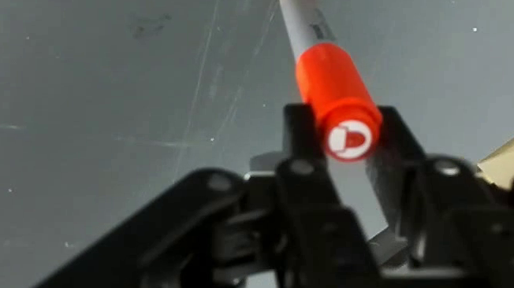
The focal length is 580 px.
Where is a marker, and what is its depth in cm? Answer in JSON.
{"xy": [329, 83], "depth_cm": 16.7}
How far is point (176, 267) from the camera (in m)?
0.101
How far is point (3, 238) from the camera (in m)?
0.334
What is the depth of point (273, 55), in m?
0.311
